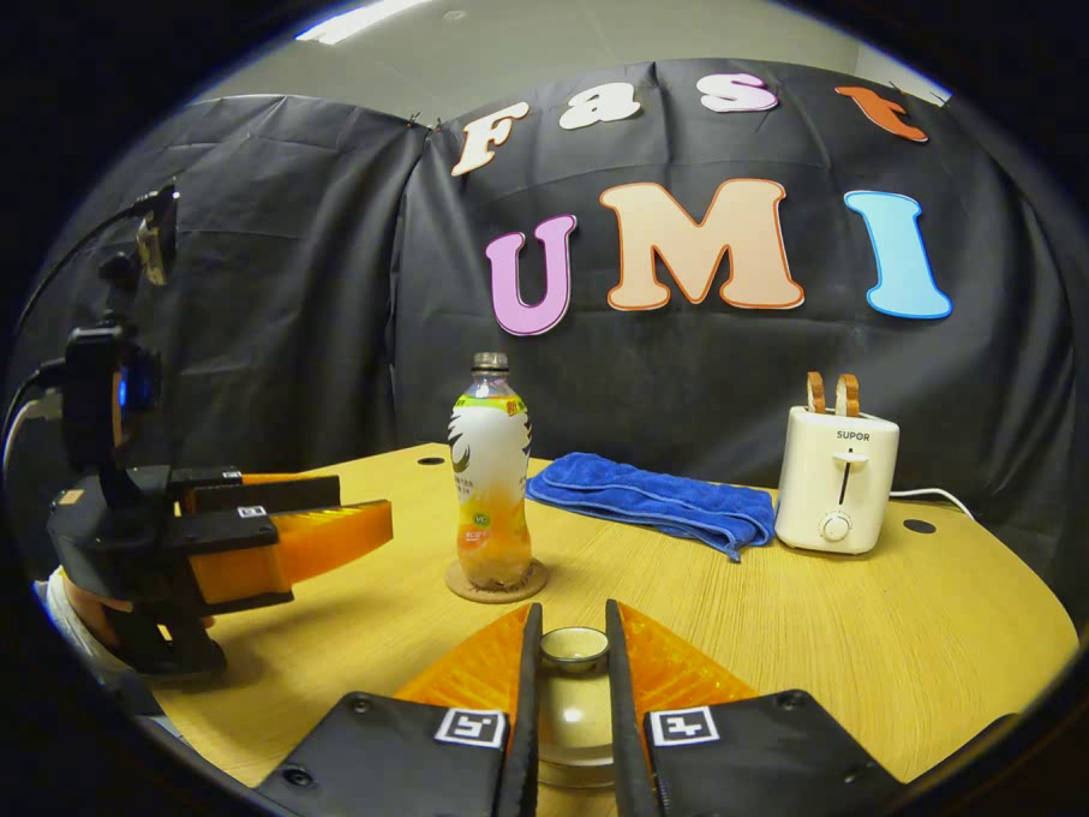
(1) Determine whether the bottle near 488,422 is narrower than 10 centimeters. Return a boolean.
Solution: True
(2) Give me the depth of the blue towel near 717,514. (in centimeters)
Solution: About 42 centimeters.
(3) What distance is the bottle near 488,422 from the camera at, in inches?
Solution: About 10 inches.
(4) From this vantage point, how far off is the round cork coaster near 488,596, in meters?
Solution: About 0.29 meters.
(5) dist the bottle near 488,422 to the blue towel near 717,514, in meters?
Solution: About 0.30 meters.
